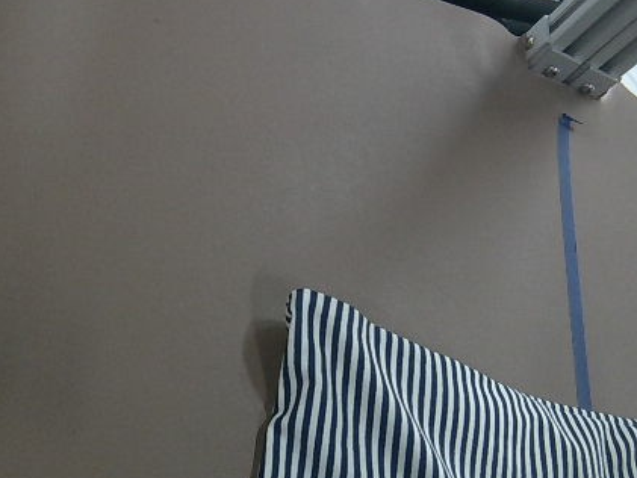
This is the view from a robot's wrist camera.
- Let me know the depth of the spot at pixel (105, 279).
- Approximately 30.4 centimeters
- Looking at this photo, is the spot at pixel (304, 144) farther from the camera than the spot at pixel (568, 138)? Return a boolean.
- False
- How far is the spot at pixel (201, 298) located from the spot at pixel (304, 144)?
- Approximately 11.2 centimeters
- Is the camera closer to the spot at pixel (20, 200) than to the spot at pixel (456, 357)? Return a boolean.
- True
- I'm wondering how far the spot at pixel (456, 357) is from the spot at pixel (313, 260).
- Approximately 9.1 centimeters
